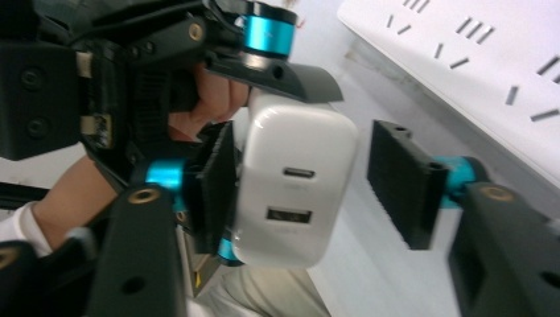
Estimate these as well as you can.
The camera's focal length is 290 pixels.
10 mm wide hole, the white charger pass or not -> No.
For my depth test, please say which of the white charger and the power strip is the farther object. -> The power strip.
